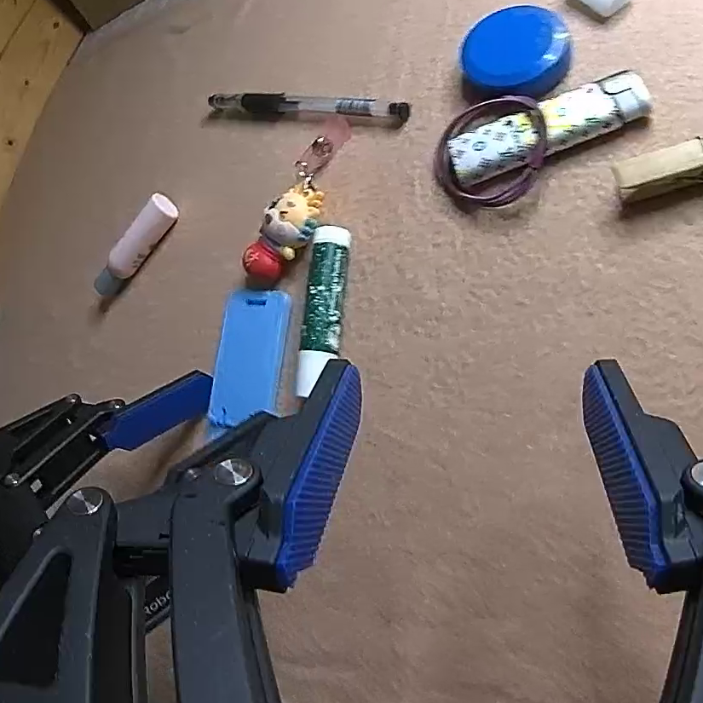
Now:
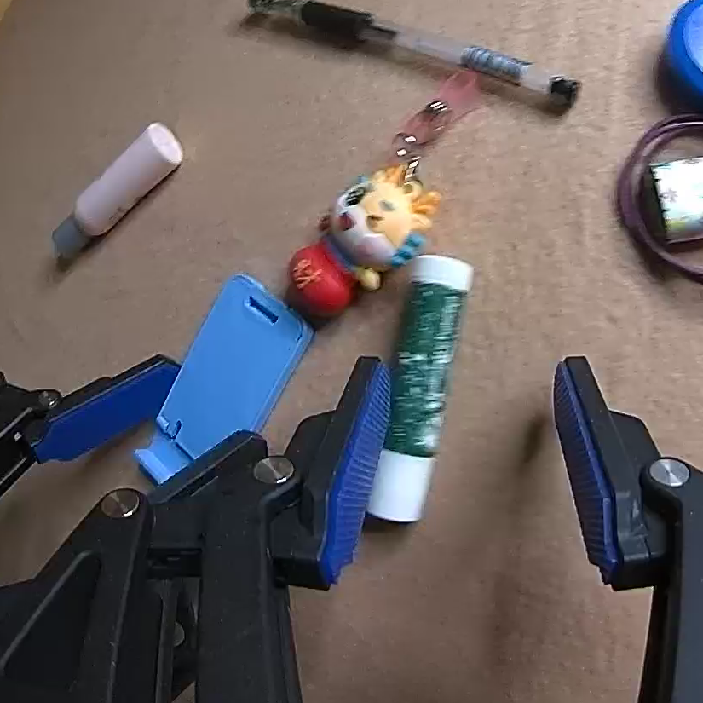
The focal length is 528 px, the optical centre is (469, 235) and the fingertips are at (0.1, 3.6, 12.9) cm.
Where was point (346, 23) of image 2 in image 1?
[269, 103]
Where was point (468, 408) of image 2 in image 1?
[354, 321]
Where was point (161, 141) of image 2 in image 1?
[161, 204]
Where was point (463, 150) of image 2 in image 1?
[342, 165]
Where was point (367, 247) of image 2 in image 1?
[281, 231]
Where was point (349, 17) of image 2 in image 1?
[271, 98]
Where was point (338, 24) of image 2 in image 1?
[264, 105]
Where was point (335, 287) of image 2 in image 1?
[268, 262]
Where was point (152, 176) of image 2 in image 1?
[159, 229]
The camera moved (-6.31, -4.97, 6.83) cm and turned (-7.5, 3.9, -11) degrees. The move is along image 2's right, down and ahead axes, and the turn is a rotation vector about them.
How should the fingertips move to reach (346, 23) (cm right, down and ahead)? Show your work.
Same point in image 1: (269, 103)
Lens distortion: too large to triangulate
Depth ≈ 18.1 cm
Right of the camera ≈ -4.6 cm
Down from the camera ≈ -7.9 cm
From the fingertips = (right, down, depth) - fingertips = (-4.6, -7.9, 18.1) - (0.1, 3.6, 12.9) = (-4.7, -11.5, 5.2) cm
Would the fingertips close on that exact spot? no
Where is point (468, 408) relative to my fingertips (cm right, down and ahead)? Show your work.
Same point in image 1: (354, 321)
Lens distortion: small
Without the rotation = (354, 321) rotated by (7.5, -3.9, 11) degrees = (309, 225)
Parallax in y = 225 - 408 = -183 px
Pixels from centre = 225 - 235 = -10 px
Depth = (focal length · move down - pixels from centre · move ahead) / parallax = (528 · (-4.97) - (-10) · 6.83) / (-183) = (-2624.16 - (-68.3)) / (-183) = -2555.86 / (-183) = 14.0 cm
Right of the camera = (x - centre x) · depth / focal length = (468 - 469) · 14.0 / 528 = 0.0 cm
Down from the camera = (y - centre y) · depth / focal length = (408 - 235) · 14.0 / 528 = 4.6 cm
From the fingertips = (right, down, depth) - fingertips = (0.0, 4.6, 14.0) - (0.1, 3.6, 12.9) = (-0.1, 1.0, 1.1) cm
Would the fingertips close on that exact spot? maybe
